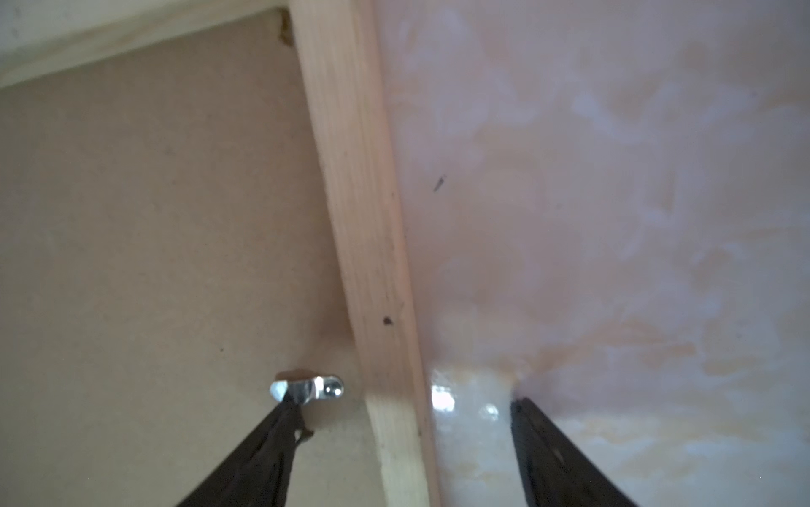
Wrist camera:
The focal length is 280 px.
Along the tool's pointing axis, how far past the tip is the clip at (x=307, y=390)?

10 mm along the approach axis.

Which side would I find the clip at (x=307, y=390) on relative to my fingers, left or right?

Left, that's it.

